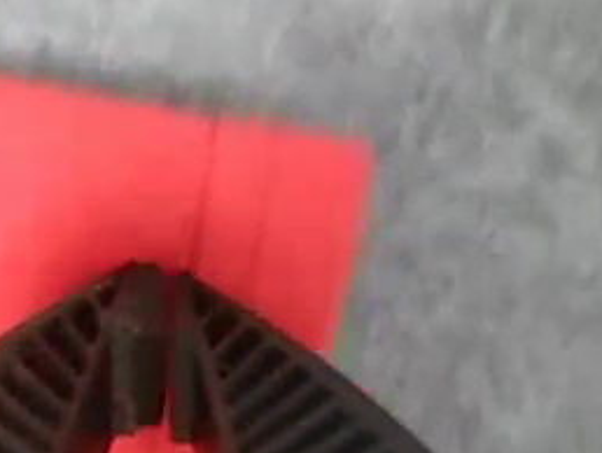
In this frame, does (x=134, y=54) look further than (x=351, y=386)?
Yes

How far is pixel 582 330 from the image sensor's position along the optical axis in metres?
0.151

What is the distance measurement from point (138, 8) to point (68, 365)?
4.5 centimetres

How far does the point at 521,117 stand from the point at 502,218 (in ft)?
0.045

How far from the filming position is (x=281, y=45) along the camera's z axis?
13.4 centimetres

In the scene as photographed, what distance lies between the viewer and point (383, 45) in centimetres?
13.7

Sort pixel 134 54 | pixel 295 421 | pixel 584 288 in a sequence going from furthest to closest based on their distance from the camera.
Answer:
pixel 584 288 > pixel 134 54 > pixel 295 421

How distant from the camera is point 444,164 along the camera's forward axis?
0.142 meters

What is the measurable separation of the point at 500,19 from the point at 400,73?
0.015 metres

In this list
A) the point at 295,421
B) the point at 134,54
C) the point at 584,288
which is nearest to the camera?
the point at 295,421

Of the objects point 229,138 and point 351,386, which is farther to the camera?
point 229,138

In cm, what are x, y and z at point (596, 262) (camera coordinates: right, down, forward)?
(4.1, 0.5, 14.9)

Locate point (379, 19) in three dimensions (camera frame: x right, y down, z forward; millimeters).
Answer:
(10, -27, 136)

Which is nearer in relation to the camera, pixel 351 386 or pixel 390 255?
pixel 351 386

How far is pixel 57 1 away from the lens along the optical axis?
0.126m

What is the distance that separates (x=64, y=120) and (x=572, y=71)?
68 millimetres

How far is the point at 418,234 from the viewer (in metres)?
0.143

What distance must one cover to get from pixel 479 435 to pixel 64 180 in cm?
6.7

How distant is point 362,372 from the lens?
0.144 m

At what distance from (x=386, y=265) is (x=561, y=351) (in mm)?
29

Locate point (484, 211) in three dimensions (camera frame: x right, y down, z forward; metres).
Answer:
(0.025, -0.002, 0.144)

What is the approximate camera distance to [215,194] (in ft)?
0.432

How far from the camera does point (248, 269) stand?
0.134 metres
